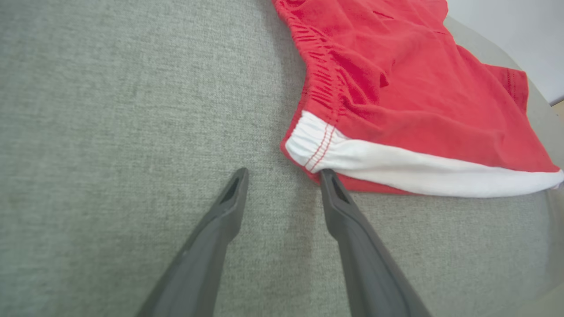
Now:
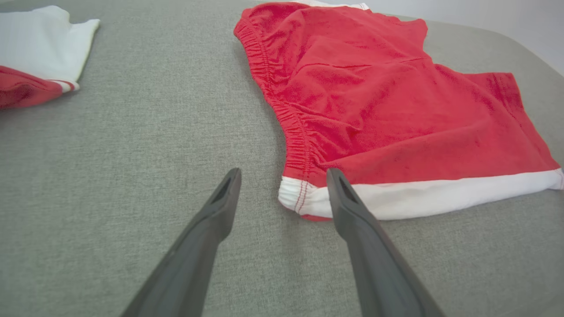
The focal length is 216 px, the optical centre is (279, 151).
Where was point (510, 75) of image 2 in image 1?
[523, 74]
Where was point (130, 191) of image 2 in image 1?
[44, 86]
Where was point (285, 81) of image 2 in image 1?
[303, 1]
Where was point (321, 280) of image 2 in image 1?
[313, 258]
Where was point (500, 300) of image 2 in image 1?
[488, 300]
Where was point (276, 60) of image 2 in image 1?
out of view
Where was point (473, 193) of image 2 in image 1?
[481, 184]
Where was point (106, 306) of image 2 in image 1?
out of view
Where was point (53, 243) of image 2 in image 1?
out of view
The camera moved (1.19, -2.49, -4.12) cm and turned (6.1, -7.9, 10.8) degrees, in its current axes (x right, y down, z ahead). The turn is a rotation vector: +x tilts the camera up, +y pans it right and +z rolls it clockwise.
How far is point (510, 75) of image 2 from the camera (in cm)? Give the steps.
In image 1: (523, 74)
Lens distortion: too large to triangulate
Depth by eye ≈ 23.2 cm
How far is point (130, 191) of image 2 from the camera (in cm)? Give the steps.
In image 1: (44, 86)
Lens distortion: too large to triangulate
Depth by eye ≈ 13.4 cm
